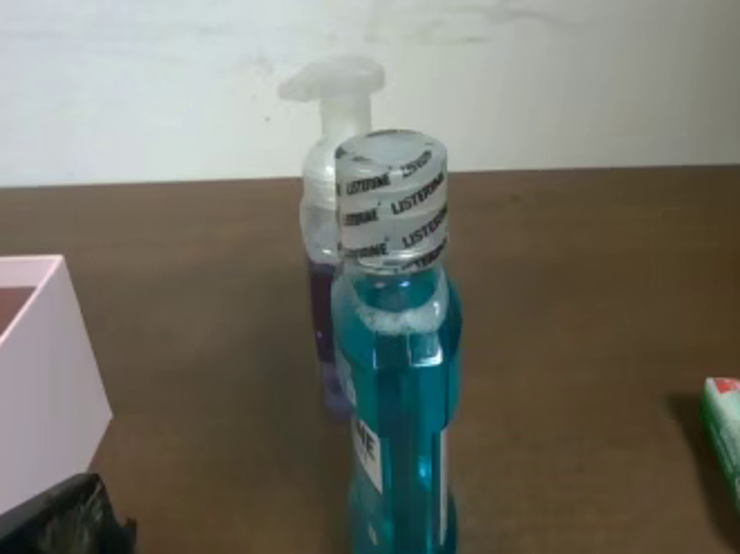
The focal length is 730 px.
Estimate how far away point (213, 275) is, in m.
0.484
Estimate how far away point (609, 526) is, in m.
0.304
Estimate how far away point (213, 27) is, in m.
0.564
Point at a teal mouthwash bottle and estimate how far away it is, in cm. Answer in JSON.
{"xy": [394, 295], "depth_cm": 20.4}
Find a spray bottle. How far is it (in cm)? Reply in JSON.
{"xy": [340, 81], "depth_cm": 58.4}
